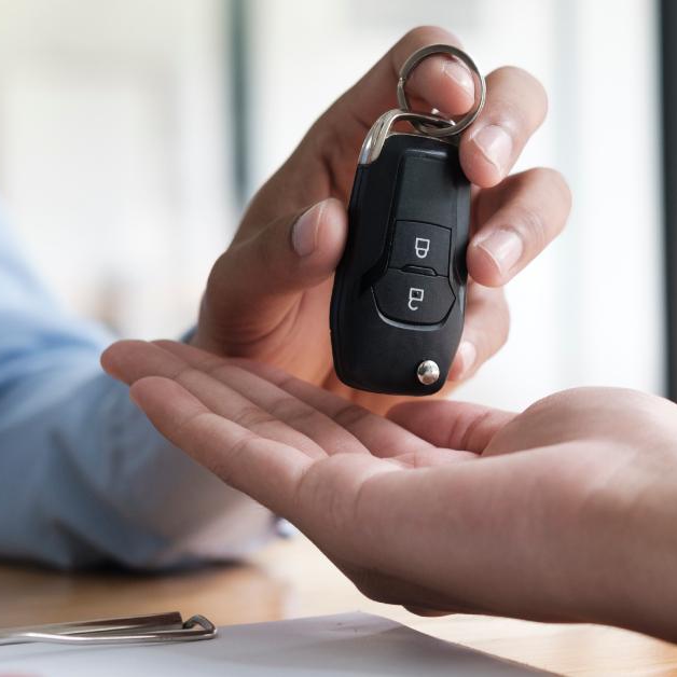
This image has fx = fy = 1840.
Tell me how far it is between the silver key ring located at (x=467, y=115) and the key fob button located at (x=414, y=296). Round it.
Looks like 6 cm.
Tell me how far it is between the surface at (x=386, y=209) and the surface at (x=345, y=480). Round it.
Looks like 9 cm.
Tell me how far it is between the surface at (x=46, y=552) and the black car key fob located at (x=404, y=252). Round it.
Looks like 19 cm.
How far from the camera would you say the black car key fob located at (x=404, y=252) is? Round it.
49 cm or so.
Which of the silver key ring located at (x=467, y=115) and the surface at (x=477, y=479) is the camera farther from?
The silver key ring located at (x=467, y=115) is farther.
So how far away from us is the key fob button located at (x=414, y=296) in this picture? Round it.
That's 49 cm.
